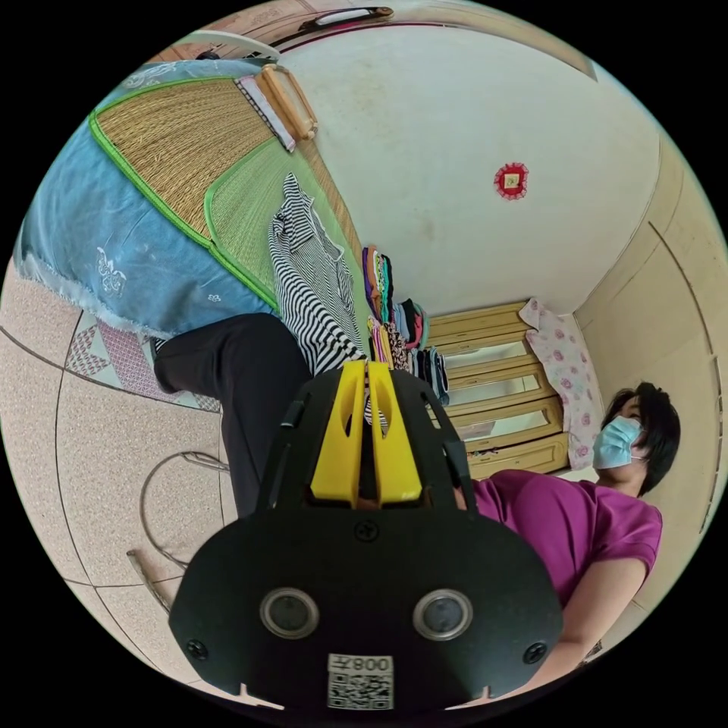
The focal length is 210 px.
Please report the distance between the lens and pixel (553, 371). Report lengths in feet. About 7 ft from the camera.
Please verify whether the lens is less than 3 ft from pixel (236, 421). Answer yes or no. yes
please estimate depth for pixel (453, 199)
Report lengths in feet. Maybe 5 ft.
